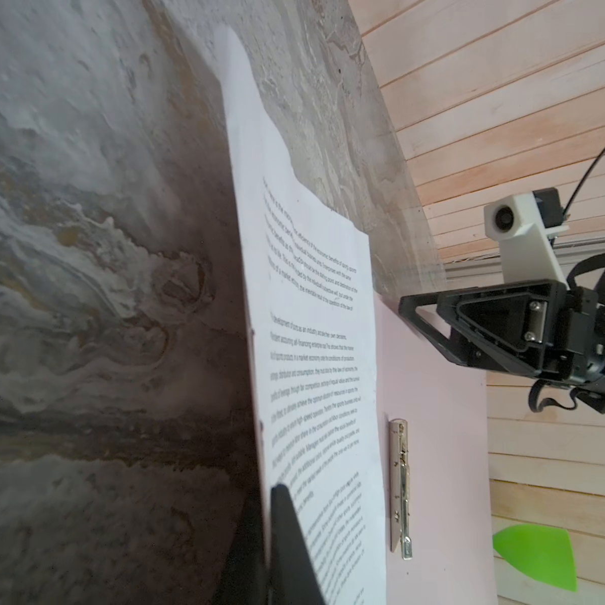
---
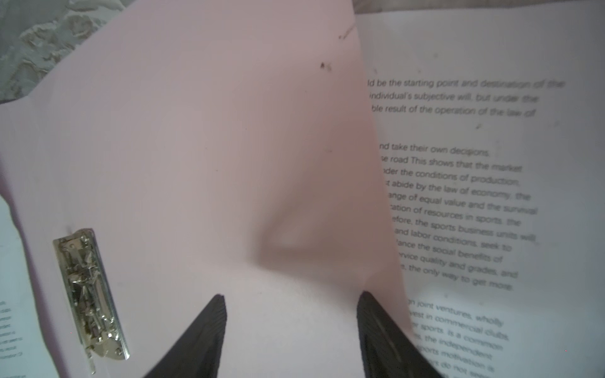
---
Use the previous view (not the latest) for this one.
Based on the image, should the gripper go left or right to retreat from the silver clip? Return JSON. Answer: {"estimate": "left"}
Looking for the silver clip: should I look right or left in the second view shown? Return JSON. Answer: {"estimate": "left"}
